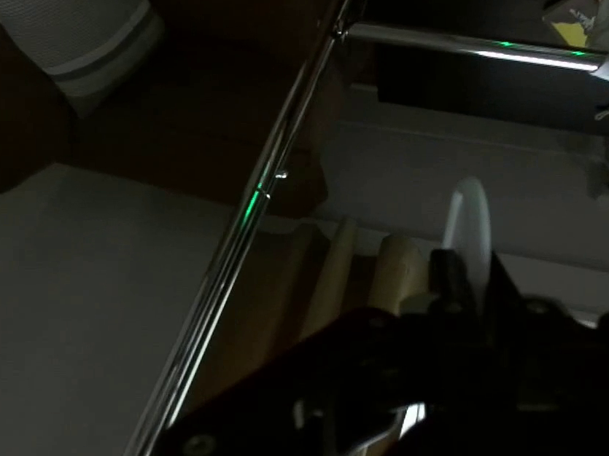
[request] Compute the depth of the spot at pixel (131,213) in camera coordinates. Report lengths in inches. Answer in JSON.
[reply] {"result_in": 64.2}
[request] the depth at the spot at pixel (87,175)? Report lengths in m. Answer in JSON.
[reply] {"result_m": 1.728}
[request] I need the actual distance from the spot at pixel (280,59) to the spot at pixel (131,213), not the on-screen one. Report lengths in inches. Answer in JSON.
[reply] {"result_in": 26.0}
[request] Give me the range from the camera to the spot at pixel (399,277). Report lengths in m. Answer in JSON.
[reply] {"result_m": 1.272}
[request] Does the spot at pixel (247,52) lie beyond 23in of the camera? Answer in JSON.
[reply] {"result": true}
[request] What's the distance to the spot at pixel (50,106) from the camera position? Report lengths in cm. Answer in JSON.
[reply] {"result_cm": 132.6}
